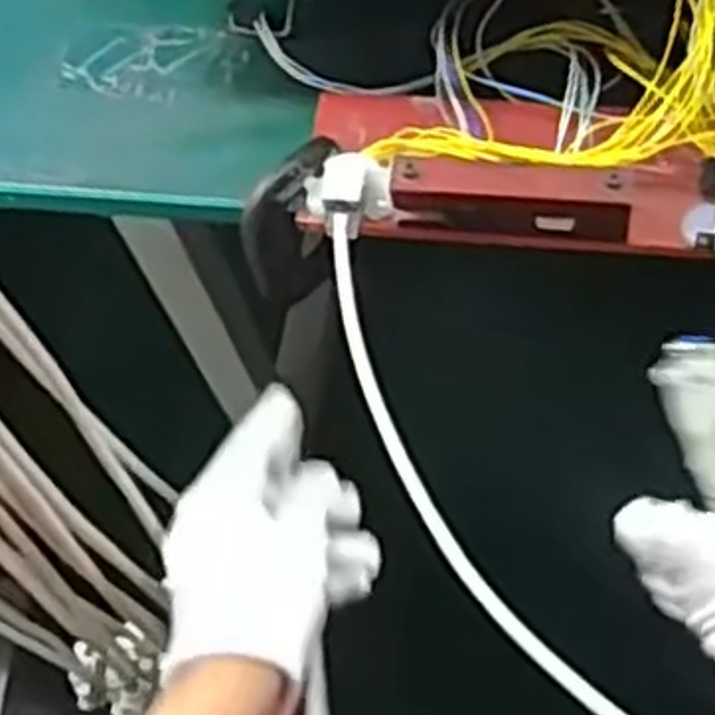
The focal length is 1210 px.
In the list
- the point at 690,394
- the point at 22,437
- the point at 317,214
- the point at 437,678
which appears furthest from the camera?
the point at 437,678

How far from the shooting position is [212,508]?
20.02 inches

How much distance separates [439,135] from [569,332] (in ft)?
0.53

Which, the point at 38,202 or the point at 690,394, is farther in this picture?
the point at 38,202

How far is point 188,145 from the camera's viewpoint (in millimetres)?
542

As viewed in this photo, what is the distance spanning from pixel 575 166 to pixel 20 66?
273mm

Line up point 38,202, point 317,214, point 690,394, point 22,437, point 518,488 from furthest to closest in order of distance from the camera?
point 518,488 → point 38,202 → point 317,214 → point 22,437 → point 690,394

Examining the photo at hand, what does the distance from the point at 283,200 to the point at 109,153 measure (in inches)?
3.69

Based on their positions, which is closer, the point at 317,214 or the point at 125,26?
the point at 317,214

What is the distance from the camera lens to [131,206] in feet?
1.77

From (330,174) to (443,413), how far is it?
0.665 ft

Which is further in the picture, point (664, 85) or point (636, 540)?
point (664, 85)

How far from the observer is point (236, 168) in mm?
528

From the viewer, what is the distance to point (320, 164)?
19.93 inches

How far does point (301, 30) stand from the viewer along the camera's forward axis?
56.1cm

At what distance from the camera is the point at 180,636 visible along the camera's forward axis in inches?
18.86

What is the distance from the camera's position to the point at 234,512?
51.0cm

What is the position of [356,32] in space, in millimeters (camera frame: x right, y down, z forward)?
(0, -150, 554)

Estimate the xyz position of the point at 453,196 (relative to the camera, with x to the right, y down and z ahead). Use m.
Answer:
(0.038, -0.064, 0.477)

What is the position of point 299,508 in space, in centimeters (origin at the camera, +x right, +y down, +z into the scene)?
(-2.5, 6.5, 52.9)

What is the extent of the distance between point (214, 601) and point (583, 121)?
0.25 m

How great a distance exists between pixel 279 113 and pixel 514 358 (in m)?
0.18

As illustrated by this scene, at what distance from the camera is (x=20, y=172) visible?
54.9 cm
